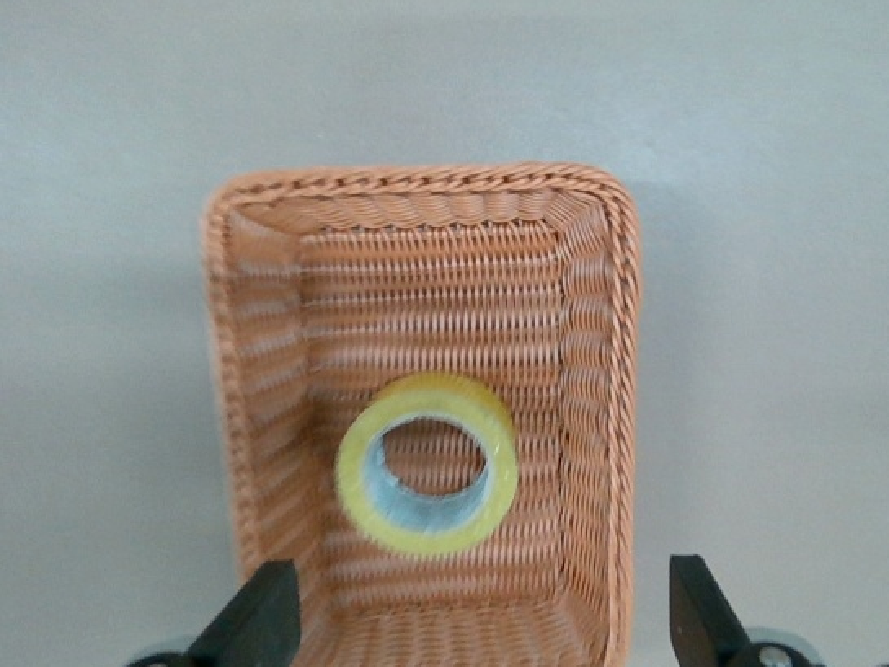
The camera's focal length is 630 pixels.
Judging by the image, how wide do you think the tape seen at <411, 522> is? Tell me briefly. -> Close to 4.4 inches.
